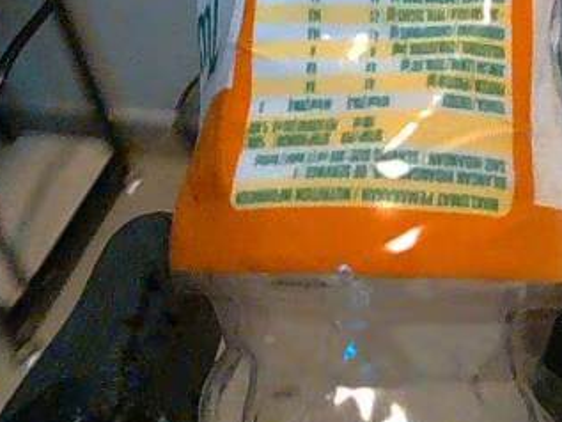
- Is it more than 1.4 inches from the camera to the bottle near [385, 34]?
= Yes.
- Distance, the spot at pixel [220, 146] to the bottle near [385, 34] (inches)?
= 0.7
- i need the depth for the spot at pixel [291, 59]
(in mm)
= 66
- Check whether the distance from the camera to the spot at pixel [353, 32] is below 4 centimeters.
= No.
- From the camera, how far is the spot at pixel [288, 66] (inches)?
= 2.6
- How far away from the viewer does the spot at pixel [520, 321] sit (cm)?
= 6.8
